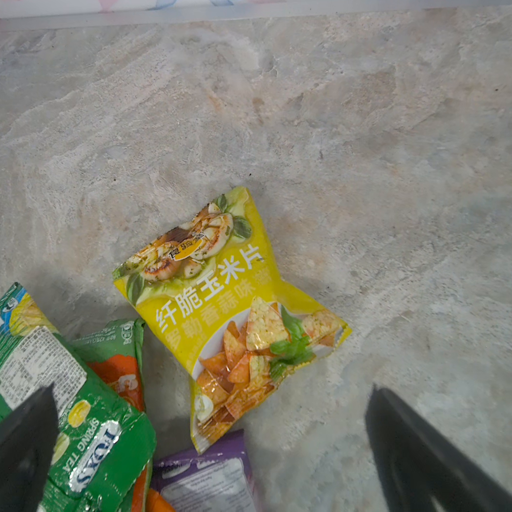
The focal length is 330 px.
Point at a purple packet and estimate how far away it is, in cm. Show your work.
Position in the image: (207, 482)
Opposite edges: (159, 492), (251, 470)
Size in pixels = √((251 − 159)² + (492 − 470)²) = 95 px
Physical size ≈ 6.1 cm
Distance from the camera = focal length × physical size ÷ size in pixels = 330 × 6.1 ÷ 95 = 21.2 cm
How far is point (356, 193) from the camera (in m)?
0.284
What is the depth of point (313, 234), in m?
0.277
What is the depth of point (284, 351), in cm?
21.9
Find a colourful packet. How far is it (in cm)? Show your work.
Position in the image: (240, 327)
Opposite edges: (161, 236), (274, 390)
Size in pixels = √((274 − 161)² + (390 − 236)²) = 191 px
Physical size ≈ 13.6 cm
Distance from the camera = focal length × physical size ÷ size in pixels = 330 × 13.6 ÷ 191 = 23.5 cm
